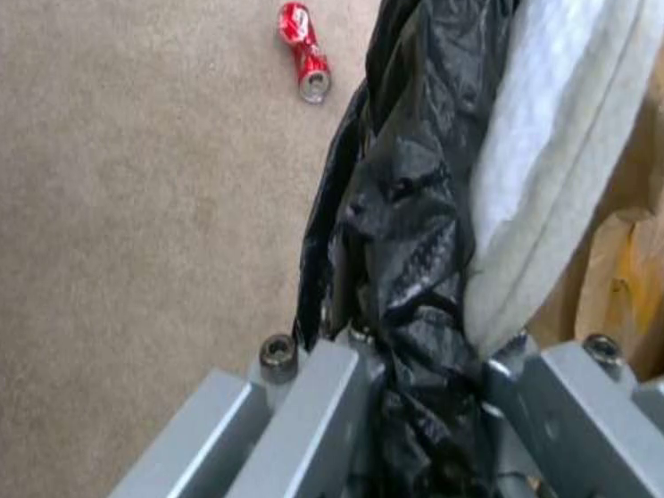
(1) 0.34 m — is point (256, 167) closer than that to the camera?
Solution: no
(2) 0.25 m — is point (90, 217) closer than that to the camera?
Solution: no
(3) 0.29 m — is point (1, 409) closer than that to the camera?
Solution: no
(4) 0.66 m — is point (54, 442) closer than that to the camera?
Solution: yes
(5) 0.05 m — is point (269, 460) closer than that to the camera?
Solution: no
(6) 1 m — is point (250, 284) closer than that to the camera?
Solution: yes
(7) Compute the depth of point (136, 10) in camera coordinates. Answer in m. Leave out the unit.
Solution: 0.667
(8) Please estimate how far point (54, 442) lies from point (269, 460). Answer in m. Leave out the unit.
Solution: 0.448
